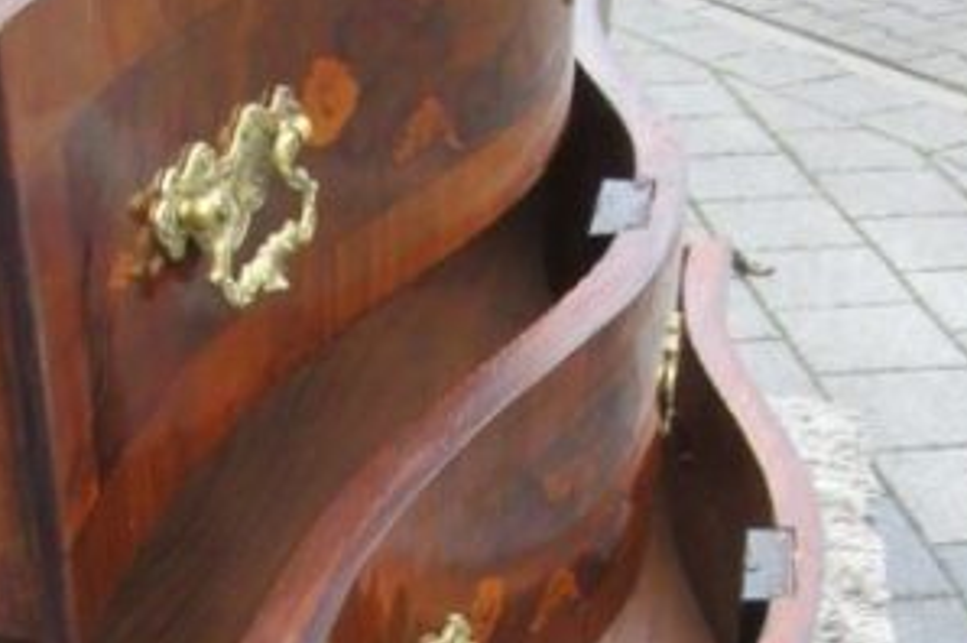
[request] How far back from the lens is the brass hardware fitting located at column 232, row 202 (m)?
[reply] 1.11
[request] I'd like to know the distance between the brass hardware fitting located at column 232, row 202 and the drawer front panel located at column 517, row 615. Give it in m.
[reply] 0.40
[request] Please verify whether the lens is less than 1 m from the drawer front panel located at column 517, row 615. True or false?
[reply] False
